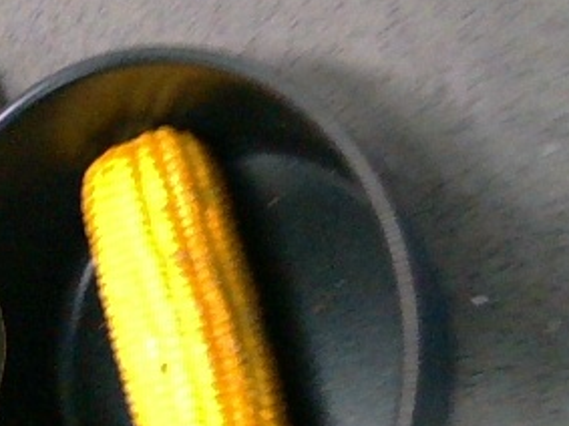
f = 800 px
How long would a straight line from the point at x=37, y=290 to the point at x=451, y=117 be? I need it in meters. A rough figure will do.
I'd say 0.17 meters.
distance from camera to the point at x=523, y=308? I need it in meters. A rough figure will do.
Approximately 0.27 meters.
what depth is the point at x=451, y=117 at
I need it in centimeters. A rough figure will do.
Depth: 29 centimeters.
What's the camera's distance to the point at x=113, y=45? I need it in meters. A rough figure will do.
Looks like 0.35 meters.
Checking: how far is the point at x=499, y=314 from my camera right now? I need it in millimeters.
I'd estimate 269 millimeters.
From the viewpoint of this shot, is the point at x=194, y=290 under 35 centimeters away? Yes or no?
Yes.
